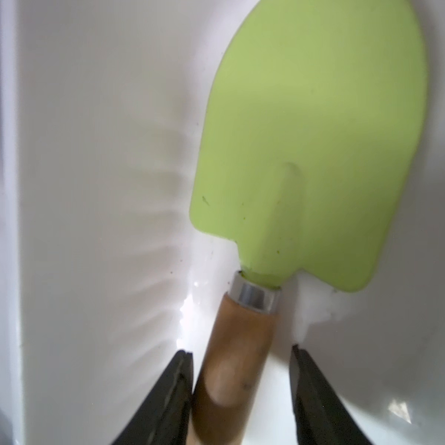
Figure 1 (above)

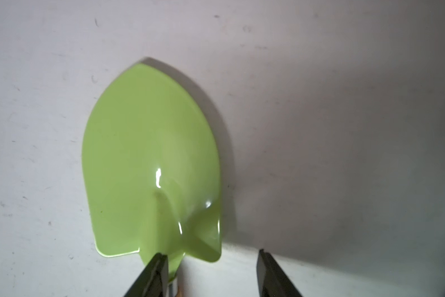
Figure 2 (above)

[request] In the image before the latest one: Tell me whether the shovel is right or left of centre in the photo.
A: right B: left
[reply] A
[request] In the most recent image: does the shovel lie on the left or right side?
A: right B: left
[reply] B
